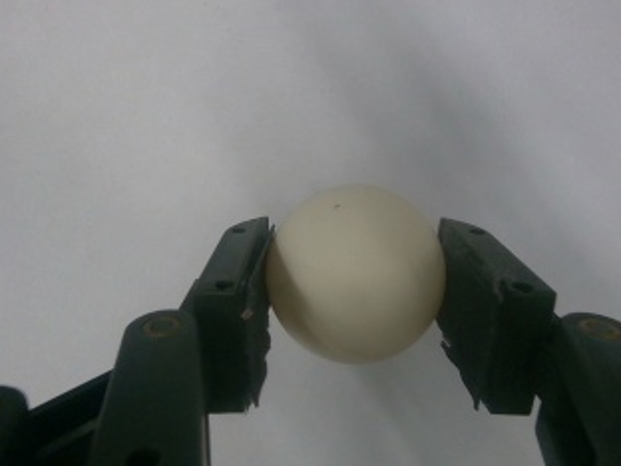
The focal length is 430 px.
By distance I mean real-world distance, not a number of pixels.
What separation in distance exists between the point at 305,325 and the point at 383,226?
2.2 centimetres

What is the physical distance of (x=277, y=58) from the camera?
170 millimetres

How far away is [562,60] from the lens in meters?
0.17

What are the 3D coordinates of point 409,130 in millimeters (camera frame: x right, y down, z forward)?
(38, -40, 168)

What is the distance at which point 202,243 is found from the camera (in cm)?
16.6

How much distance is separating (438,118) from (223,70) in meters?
0.09

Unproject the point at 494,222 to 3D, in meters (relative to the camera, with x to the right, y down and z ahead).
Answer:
(0.071, -0.004, 0.167)

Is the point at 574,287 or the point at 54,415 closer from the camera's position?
the point at 54,415

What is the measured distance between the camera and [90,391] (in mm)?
63

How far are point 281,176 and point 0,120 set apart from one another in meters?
0.11

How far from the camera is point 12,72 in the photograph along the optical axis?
169 millimetres

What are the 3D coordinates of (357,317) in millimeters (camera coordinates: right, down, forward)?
(8, 14, 72)

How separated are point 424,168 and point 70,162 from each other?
5.43 inches

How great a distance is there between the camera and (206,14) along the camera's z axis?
170 mm

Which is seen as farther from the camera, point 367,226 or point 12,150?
point 12,150

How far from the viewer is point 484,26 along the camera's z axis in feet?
0.56

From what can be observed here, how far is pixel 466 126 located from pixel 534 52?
0.133 feet

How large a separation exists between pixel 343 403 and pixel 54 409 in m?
0.12

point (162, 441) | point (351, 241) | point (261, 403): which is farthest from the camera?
point (261, 403)

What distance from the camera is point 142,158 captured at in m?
0.17

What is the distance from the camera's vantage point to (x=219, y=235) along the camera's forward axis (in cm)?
16.6

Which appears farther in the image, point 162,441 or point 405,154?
point 405,154

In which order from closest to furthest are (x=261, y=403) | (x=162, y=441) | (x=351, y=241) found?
(x=162, y=441) < (x=351, y=241) < (x=261, y=403)
